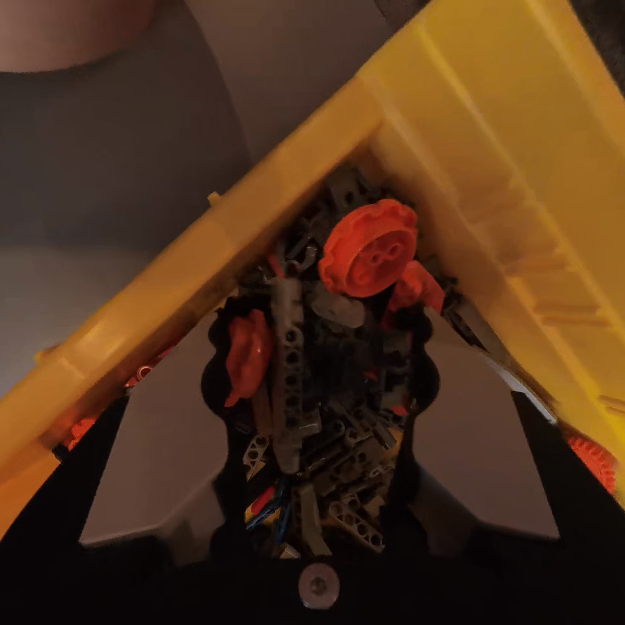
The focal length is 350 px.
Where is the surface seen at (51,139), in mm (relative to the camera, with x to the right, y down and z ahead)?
(-106, -69, 155)

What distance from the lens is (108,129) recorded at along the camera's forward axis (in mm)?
157

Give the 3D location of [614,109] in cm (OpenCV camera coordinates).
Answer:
(5.9, -3.9, 7.0)

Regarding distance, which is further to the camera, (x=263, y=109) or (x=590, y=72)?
(x=263, y=109)

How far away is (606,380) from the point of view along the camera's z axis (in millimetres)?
122

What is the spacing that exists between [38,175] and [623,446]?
266mm

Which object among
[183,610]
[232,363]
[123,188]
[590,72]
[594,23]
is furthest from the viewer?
[594,23]

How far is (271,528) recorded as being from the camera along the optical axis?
6.75 inches

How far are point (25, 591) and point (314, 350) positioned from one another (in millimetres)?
102

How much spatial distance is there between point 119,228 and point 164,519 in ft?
0.442

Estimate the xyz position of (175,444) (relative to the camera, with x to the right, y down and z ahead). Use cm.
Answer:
(-3.0, 2.9, 7.6)

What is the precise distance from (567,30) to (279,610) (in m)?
0.108

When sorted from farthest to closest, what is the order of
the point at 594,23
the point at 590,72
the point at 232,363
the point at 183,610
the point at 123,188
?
the point at 594,23 → the point at 123,188 → the point at 232,363 → the point at 590,72 → the point at 183,610

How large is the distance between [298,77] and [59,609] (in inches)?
7.32

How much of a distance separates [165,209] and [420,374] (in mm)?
129

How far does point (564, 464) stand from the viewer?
68 mm

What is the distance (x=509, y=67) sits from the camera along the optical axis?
80mm

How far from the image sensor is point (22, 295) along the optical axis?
0.157 metres

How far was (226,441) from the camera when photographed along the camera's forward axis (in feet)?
0.249

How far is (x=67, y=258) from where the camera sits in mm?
158

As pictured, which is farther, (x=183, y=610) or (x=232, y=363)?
(x=232, y=363)

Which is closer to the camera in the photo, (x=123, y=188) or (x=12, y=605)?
(x=12, y=605)

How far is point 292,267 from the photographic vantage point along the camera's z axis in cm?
13.9
